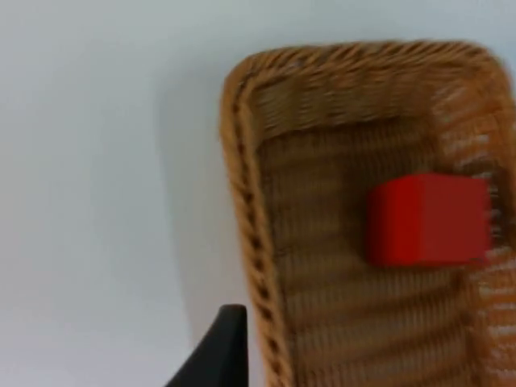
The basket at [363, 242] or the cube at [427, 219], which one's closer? the cube
